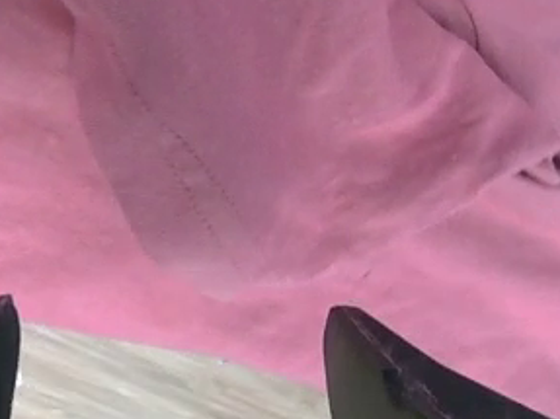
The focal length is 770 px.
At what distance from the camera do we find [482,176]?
0.198 m

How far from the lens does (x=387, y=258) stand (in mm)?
233

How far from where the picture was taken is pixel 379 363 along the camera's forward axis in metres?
0.114

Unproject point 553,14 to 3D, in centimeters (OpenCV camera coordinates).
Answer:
(7.0, -5.0, 20.8)

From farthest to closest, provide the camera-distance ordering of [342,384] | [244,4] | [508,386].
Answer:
[508,386]
[244,4]
[342,384]

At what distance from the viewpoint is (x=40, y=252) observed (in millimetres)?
188

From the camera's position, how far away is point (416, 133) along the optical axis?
0.195 meters

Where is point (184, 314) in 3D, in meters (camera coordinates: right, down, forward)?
(-0.028, 0.030, 0.219)

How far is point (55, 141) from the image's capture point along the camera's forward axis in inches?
6.81

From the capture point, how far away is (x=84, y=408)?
9.78 inches

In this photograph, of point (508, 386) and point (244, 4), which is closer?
point (244, 4)

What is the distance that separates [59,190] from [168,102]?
0.125 ft

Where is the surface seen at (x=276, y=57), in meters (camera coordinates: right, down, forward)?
(-0.001, -0.034, 0.175)

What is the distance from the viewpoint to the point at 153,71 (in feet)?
0.541

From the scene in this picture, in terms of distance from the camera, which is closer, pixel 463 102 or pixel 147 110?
pixel 147 110

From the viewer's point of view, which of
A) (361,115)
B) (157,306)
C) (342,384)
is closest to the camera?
(342,384)

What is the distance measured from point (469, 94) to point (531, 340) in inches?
5.05

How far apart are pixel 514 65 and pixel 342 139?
0.183 ft

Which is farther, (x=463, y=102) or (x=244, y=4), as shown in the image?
(x=463, y=102)

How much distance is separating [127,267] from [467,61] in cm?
10.1

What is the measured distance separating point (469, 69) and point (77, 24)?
3.75 inches

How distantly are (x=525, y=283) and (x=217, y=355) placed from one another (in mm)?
110

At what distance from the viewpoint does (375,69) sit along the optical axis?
0.183 meters
